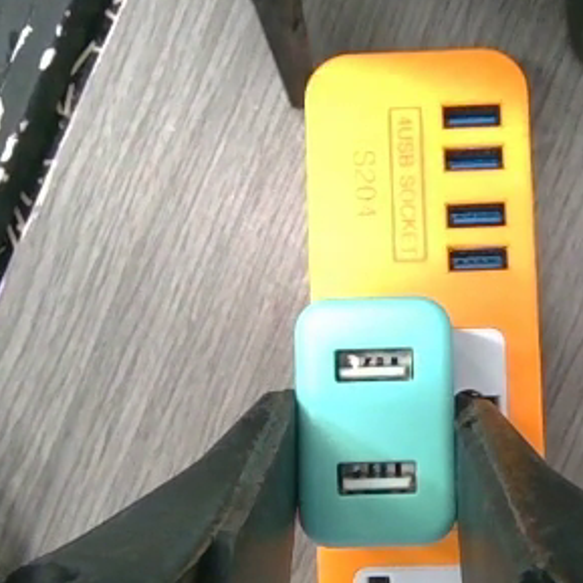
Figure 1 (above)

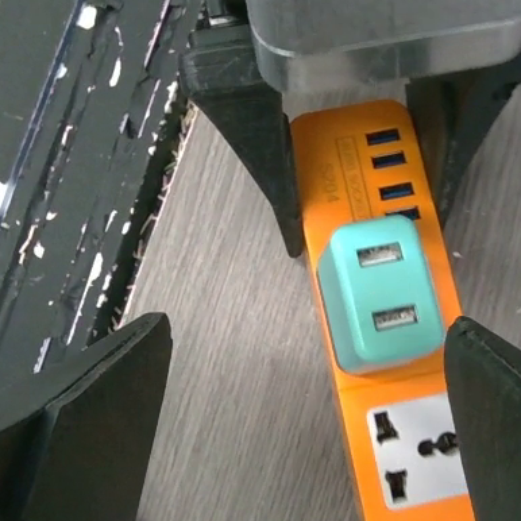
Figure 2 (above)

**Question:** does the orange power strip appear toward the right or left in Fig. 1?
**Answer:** right

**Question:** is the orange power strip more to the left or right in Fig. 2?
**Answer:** right

